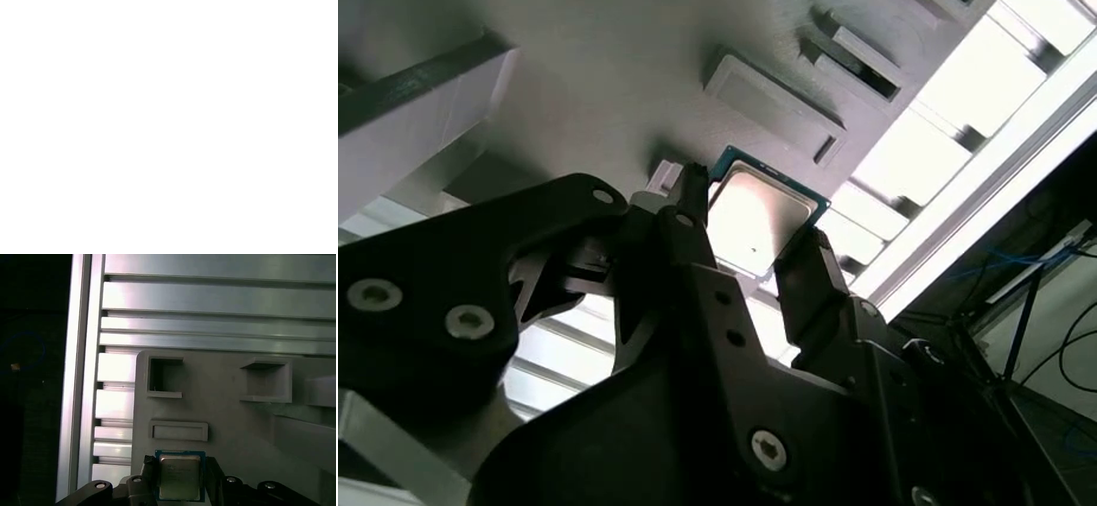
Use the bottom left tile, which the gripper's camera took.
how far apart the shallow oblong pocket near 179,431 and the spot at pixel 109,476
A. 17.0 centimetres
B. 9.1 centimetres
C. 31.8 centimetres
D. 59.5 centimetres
B
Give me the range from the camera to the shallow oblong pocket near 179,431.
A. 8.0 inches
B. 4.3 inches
A
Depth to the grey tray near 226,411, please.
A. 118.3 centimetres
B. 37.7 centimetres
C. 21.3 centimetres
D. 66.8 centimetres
C
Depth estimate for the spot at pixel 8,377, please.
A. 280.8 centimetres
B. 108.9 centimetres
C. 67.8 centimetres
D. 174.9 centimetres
B
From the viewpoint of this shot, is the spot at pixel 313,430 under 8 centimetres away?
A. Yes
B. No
B
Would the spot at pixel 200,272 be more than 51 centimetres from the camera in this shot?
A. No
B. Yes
A
